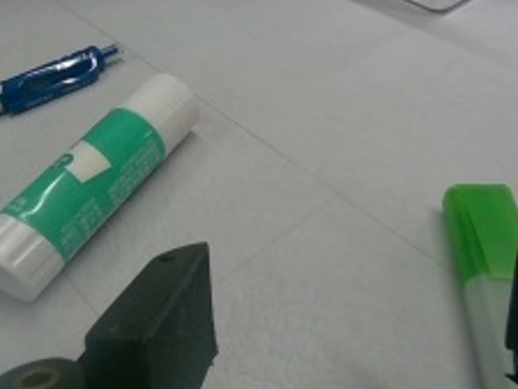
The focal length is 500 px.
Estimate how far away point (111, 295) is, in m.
0.162
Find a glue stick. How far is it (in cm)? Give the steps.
Position in the image: (77, 187)
Edge pixels: (60, 156), (111, 213)
Size in pixels = sqrt((111 - 60)^2 + (213 - 156)^2) = 76 px
Physical size: about 2.4 cm
Distance from the camera = focal length * physical size / size in pixels = 500 * 2.4 / 76 = 15.8 cm
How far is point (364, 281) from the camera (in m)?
0.166
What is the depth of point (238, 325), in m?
0.156
